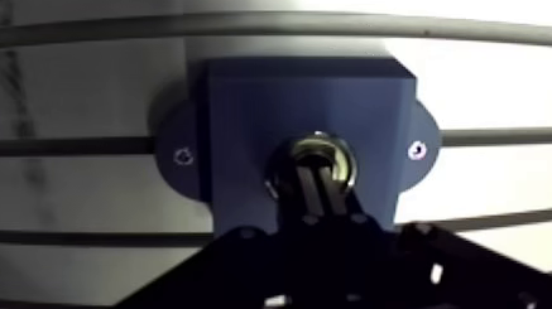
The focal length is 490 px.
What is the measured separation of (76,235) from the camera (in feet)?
0.721

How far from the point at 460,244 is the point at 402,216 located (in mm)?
101

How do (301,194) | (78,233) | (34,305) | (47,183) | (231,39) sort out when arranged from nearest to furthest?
(301,194) → (231,39) → (47,183) → (78,233) → (34,305)

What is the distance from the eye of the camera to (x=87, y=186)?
20.2 cm

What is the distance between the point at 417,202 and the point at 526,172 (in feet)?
0.206

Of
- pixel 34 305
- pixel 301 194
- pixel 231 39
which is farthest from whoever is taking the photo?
pixel 34 305

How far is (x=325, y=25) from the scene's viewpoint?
18.4 centimetres

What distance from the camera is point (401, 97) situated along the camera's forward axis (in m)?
0.171

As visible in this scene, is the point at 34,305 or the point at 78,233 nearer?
the point at 78,233

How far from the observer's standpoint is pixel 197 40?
0.582 feet

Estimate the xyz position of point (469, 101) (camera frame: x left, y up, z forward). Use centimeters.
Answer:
(-8.6, 2.3, 20.3)

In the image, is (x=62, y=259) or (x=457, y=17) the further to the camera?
(x=62, y=259)

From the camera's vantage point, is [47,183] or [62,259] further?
[62,259]

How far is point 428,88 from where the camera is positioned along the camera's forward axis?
0.648 ft

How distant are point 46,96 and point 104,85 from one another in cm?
2.6

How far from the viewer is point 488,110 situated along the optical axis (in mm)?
206

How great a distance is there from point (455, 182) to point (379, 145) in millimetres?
67

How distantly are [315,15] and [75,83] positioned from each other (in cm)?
9.8

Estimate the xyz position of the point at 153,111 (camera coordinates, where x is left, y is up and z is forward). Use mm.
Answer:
(49, 17, 189)

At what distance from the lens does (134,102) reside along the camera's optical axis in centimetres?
18.6

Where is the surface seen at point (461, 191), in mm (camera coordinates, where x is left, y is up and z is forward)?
(-91, -18, 225)

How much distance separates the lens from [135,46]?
0.175 meters

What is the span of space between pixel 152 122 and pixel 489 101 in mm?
148
